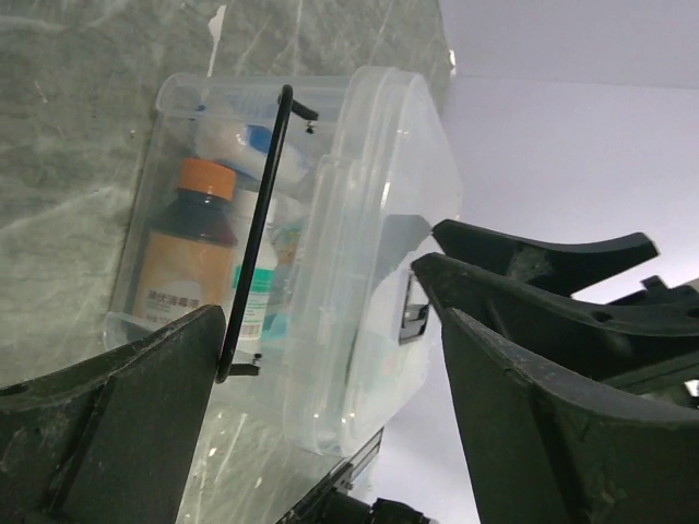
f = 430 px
Tell me how far into the scene the spot at pixel column 672, row 276 sits, measured from the camera. In cm, please. No need to be exact. Number only.
71
If I'm looking through this camera, how far away is the kit at column 360, row 251? In cm, please. No need to be exact. Number only.
16
Give me the depth of the brown bottle at column 180, row 263. In cm, please. No need to be exact. Number only.
21
Need to know if the spot at pixel column 618, row 199 is further from the camera than the thin black handle at column 268, row 186.
Yes.
